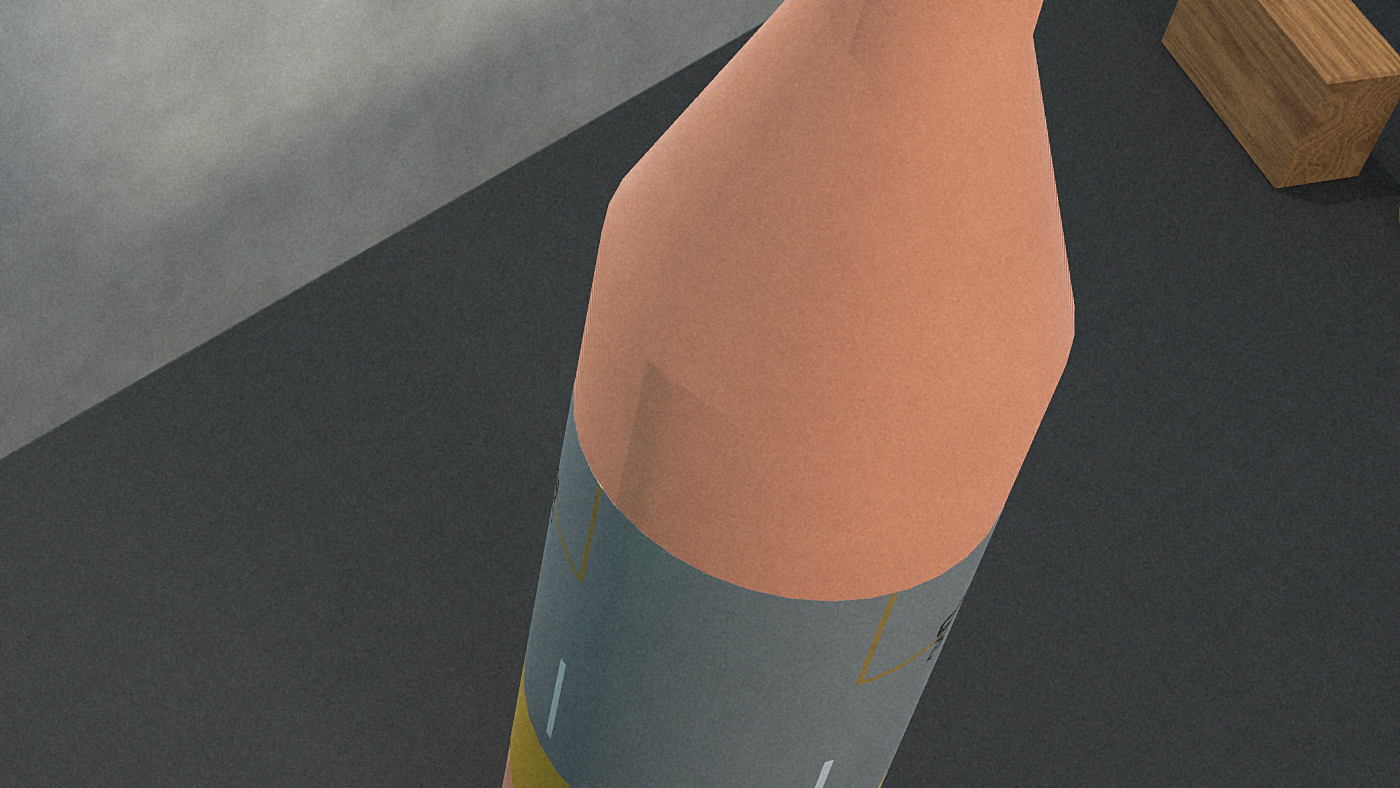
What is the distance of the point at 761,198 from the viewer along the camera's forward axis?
0.283m

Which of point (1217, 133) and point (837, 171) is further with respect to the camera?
point (1217, 133)

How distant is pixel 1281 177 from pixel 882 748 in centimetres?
34.3

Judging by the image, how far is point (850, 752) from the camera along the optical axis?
14.23 inches

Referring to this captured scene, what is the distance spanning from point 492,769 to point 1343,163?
358mm

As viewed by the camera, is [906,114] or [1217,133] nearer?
[906,114]

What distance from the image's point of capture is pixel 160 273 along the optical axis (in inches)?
31.30

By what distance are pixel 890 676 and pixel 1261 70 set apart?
1.208 feet

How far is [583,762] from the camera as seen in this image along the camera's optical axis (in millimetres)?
374

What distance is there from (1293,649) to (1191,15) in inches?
9.68

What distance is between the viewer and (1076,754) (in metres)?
0.491

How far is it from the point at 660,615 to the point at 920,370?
0.229 ft

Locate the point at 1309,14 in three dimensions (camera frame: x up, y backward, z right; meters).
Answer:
(0.120, -0.641, 0.193)

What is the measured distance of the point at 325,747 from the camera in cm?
45.8

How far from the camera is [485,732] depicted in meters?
0.468

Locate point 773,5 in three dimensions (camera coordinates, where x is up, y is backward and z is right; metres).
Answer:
(0.203, -1.055, 0.038)

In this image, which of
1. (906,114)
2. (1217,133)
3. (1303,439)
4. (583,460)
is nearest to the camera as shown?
(906,114)

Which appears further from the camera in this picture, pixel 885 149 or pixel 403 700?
pixel 403 700

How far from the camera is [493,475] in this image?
0.519 metres

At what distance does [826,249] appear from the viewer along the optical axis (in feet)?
0.922

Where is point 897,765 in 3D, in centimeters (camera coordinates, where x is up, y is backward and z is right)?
(-8.8, -48.1, 4.7)

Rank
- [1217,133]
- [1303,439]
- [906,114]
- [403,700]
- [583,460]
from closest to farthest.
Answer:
[906,114] < [583,460] < [403,700] < [1303,439] < [1217,133]

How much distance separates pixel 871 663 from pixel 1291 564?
24.4 centimetres
